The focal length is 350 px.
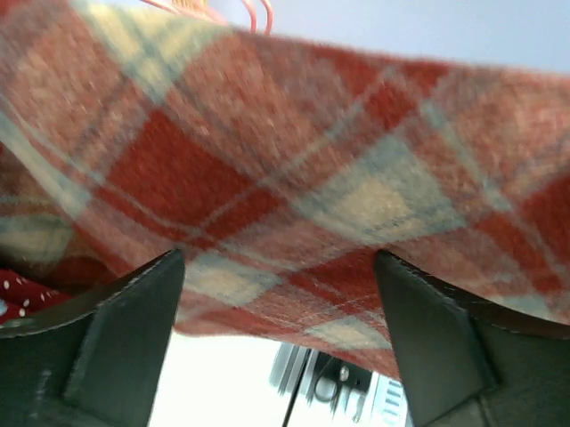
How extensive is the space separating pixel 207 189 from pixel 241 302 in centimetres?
7.4

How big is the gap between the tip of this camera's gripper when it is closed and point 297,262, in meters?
0.009

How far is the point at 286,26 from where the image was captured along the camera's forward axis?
0.51 meters

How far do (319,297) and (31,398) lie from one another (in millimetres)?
123

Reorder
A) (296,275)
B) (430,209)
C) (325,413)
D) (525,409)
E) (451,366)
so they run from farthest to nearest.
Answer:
(325,413) → (296,275) → (430,209) → (451,366) → (525,409)

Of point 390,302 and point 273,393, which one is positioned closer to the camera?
point 390,302

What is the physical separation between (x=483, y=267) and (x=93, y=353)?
0.426 ft

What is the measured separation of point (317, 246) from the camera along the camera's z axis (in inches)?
5.73

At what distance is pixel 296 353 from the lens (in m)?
0.45

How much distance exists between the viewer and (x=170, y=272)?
13.5 centimetres

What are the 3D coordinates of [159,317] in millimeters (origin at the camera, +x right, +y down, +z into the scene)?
(-45, 36, 123)

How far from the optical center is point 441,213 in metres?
0.12

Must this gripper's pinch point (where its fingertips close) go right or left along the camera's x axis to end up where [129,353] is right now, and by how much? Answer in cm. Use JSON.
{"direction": "left", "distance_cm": 4.3}

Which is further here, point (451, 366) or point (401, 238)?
point (401, 238)

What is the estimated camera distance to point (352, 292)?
16.2 cm

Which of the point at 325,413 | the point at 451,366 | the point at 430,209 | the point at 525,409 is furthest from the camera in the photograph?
the point at 325,413

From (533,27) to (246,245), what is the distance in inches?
18.02

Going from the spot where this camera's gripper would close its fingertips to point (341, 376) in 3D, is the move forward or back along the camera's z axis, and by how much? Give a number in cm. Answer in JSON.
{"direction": "forward", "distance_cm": 28.1}

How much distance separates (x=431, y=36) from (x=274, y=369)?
0.47 m

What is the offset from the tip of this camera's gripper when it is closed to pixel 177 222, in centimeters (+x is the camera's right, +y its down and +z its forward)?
(-4.5, -1.7, 0.1)

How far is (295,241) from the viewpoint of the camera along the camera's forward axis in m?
0.15

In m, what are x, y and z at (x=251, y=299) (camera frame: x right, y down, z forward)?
(-0.018, 0.043, 0.181)

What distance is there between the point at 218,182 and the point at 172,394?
38.2 cm

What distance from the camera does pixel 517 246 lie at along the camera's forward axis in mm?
121

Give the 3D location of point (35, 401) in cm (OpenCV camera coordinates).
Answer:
(-4.7, 3.5, 6.5)

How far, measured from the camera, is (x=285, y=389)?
1.383 ft

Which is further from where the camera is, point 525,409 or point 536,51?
point 536,51
